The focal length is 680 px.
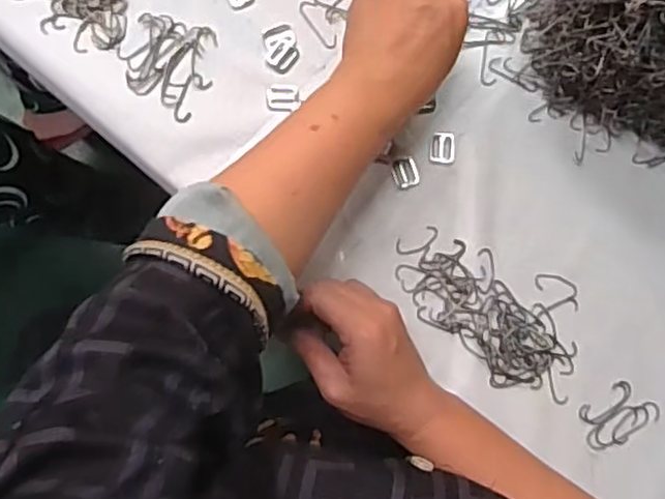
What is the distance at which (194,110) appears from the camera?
496 millimetres

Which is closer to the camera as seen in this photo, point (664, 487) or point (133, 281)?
point (133, 281)

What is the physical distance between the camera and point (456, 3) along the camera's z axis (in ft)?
1.413

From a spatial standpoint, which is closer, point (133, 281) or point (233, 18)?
point (133, 281)

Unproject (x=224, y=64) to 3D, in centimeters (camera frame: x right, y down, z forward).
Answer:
(-7.8, -13.5, 50.2)

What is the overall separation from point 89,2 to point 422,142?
0.262 metres

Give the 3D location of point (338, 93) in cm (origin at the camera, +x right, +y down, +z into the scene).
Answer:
(0.4, -9.1, 40.1)

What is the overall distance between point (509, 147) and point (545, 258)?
87 mm

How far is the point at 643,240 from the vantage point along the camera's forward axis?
0.508 meters

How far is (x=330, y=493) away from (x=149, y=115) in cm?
29.3

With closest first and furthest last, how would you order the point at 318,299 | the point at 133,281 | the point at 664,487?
the point at 133,281, the point at 318,299, the point at 664,487

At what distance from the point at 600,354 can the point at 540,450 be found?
83mm

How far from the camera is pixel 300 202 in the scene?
0.379m

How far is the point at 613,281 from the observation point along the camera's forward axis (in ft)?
1.646

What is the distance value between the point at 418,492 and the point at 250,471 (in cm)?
8.6

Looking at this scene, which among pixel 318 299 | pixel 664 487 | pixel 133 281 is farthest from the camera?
pixel 664 487

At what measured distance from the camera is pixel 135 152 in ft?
1.614

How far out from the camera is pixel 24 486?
0.834ft

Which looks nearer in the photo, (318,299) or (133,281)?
(133,281)

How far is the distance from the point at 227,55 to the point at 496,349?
28.9 centimetres

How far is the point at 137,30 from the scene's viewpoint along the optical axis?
50.3 centimetres

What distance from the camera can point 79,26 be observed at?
50.1 cm

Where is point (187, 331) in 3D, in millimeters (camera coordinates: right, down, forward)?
(-67, 38, 319)
